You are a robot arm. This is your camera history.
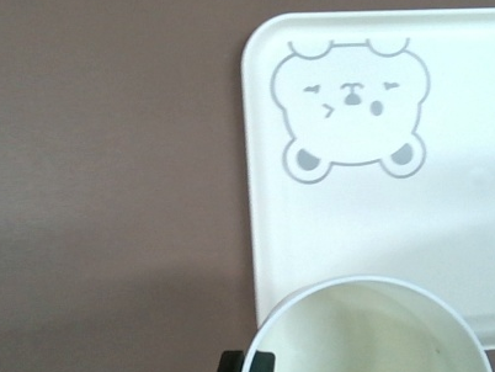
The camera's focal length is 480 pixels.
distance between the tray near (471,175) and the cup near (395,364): 16.5 cm.
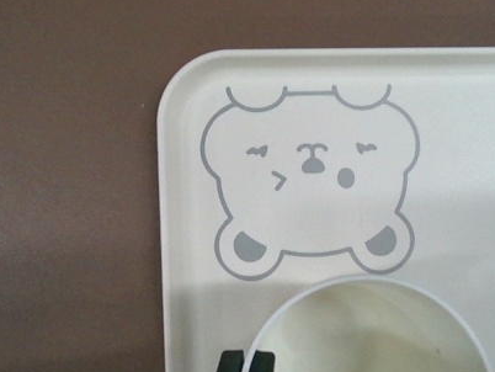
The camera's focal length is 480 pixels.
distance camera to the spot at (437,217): 22.5 cm.
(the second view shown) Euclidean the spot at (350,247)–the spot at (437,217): 4.5 cm.
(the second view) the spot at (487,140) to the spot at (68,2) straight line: 21.2 cm.
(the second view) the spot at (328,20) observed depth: 23.5 cm.
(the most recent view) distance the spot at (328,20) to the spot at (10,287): 19.6 cm.
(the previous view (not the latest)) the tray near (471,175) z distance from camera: 31.1 cm.
